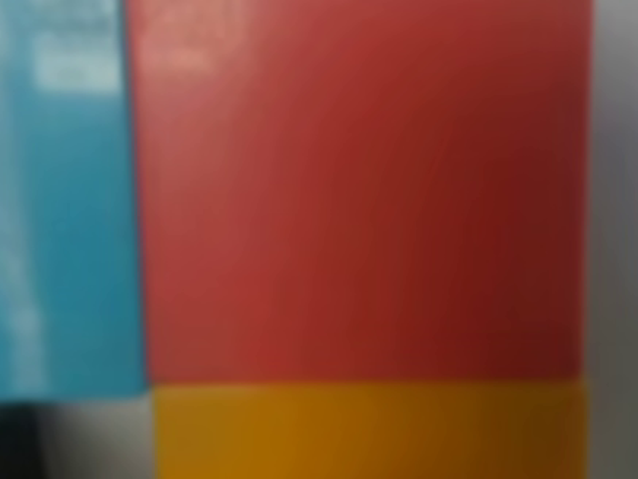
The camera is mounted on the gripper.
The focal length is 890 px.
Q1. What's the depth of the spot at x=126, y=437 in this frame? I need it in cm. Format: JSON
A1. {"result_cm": 12.9}

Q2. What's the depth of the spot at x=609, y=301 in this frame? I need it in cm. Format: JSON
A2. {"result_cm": 12.7}

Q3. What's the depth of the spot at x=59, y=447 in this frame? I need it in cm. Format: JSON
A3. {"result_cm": 13.0}

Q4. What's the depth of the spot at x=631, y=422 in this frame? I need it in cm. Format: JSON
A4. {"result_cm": 13.0}

